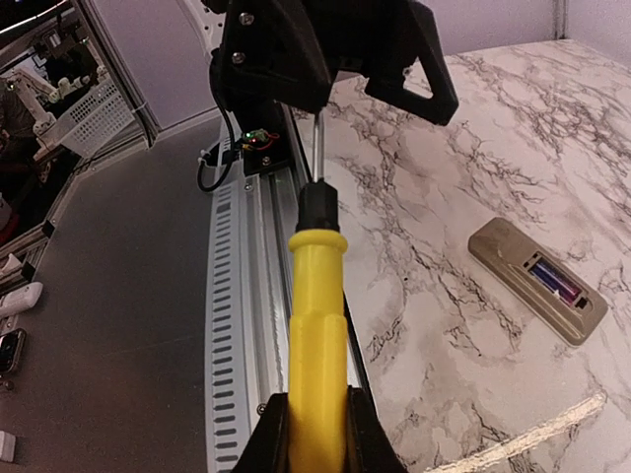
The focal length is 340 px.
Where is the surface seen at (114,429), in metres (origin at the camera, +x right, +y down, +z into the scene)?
(-0.179, 0.181, 0.245)

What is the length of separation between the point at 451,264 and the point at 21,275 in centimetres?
63.2

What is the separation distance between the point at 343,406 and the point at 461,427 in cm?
16.2

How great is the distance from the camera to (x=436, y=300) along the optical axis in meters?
0.26

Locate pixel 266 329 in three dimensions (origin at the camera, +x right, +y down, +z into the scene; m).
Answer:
(-0.035, 0.081, 0.283)

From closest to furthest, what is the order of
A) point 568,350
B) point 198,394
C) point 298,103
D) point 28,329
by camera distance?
point 298,103, point 568,350, point 198,394, point 28,329

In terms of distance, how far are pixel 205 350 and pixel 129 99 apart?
56.7 cm

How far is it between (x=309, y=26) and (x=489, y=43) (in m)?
0.77

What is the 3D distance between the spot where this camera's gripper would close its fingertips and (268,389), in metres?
0.17

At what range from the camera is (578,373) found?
0.18 m

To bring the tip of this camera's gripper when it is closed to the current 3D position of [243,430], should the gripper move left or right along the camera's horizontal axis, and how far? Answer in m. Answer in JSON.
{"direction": "left", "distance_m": 0.051}

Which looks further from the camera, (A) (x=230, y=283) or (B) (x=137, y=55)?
(B) (x=137, y=55)

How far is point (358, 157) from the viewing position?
0.41 m

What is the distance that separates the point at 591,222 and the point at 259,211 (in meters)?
0.36

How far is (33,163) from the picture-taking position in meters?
2.42

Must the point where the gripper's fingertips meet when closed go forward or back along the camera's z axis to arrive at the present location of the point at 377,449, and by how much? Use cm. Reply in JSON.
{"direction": "back", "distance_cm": 3.2}

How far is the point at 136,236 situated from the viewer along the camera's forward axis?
43.5 cm

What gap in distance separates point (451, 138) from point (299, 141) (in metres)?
0.21

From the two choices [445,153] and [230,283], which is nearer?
[230,283]

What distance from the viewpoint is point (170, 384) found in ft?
0.88

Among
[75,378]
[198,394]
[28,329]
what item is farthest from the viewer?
[28,329]

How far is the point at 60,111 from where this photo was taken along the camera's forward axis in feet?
2.95

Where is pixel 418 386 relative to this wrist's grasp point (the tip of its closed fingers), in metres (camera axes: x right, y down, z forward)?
(0.076, 0.056, 0.122)

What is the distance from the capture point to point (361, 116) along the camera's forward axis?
0.48 meters

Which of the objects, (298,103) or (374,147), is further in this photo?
(374,147)

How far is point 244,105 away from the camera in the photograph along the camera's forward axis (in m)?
0.44

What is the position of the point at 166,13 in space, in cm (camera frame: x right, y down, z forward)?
(-26.7, -41.6, 50.9)
